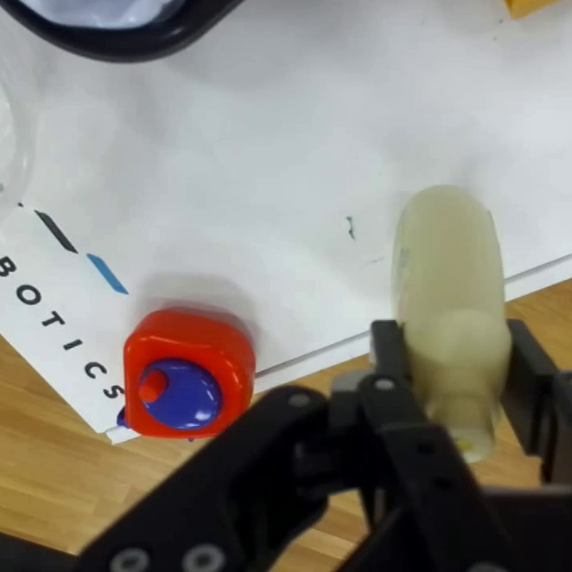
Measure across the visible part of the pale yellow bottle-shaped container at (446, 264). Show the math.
Actual span ~ 2.7 cm
Edge pixels: (402, 330), (505, 318)
Span in the image = sqrt((505 - 402)**2 + (330 - 318)**2) = 104 px
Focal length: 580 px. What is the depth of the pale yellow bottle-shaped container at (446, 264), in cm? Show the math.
Distance from the camera = focal length * actual span / span in the image = 580 * 2.7 / 104 = 15.1 cm
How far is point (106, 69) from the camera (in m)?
0.20
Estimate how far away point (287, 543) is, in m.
0.11
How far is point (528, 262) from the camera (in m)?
0.24
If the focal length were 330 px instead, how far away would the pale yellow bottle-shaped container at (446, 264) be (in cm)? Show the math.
Distance from the camera = focal length * actual span / span in the image = 330 * 2.7 / 104 = 8.6 cm
